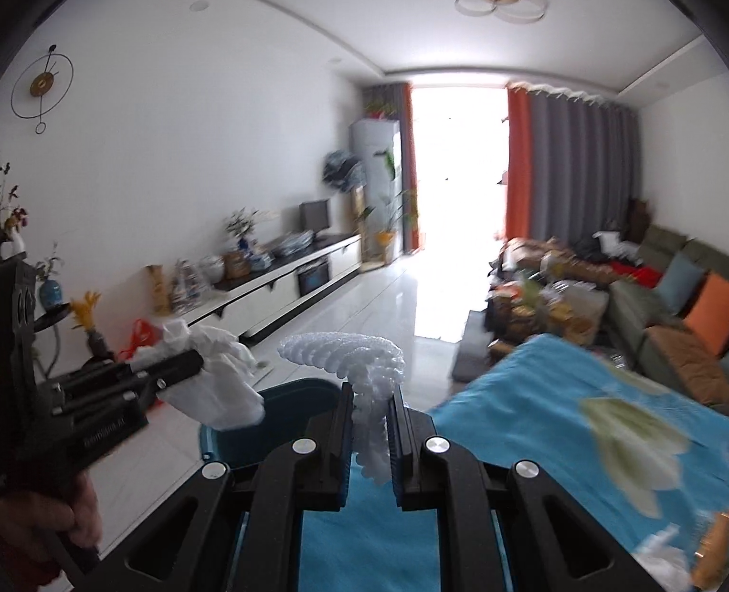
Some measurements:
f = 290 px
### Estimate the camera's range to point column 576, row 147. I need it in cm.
253.9 centimetres

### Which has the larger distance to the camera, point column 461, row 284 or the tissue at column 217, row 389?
Point column 461, row 284

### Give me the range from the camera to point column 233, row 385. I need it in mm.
171 millimetres

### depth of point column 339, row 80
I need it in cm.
288.5 centimetres

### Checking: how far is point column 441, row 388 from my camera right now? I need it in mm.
1404 millimetres

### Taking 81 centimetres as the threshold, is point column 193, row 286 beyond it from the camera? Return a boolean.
True

